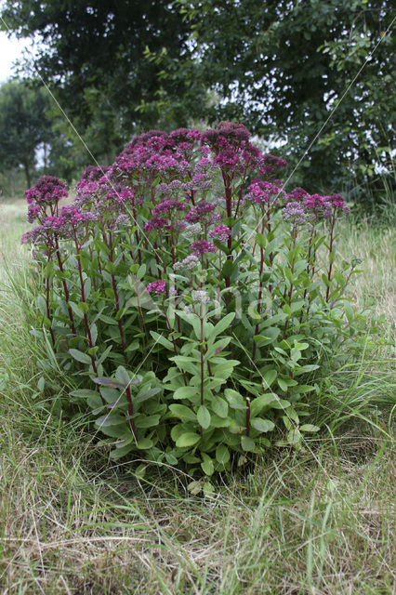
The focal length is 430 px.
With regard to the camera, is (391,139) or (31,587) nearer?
(31,587)

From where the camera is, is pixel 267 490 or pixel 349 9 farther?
pixel 349 9

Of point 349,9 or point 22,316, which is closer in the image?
point 22,316

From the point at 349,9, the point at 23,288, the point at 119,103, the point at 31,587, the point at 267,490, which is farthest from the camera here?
the point at 119,103

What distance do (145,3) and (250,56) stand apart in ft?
16.6

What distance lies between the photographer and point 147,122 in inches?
378

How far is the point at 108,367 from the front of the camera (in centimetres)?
237

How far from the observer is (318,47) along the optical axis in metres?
5.38

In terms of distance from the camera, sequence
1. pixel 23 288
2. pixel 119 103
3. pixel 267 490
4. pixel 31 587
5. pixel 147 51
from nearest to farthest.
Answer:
pixel 31 587 < pixel 267 490 < pixel 23 288 < pixel 147 51 < pixel 119 103

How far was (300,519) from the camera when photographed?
1656 mm

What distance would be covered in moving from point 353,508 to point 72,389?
143 centimetres

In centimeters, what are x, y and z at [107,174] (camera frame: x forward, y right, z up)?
(225, -48, 65)

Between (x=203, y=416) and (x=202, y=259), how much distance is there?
713mm

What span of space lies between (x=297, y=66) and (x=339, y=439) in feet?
18.3

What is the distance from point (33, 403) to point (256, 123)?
530 centimetres

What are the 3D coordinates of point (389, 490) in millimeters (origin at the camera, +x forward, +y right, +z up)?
(1804, 807, -811)

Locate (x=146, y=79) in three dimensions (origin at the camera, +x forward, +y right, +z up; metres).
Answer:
(9.62, -1.16, 4.89)

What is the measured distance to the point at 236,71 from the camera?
6.04 meters

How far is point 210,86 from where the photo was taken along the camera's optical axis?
6832 mm

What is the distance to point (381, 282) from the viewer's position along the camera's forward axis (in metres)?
3.76

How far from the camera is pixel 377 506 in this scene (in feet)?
5.66

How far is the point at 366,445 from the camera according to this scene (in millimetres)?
2203

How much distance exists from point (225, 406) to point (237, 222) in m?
0.87
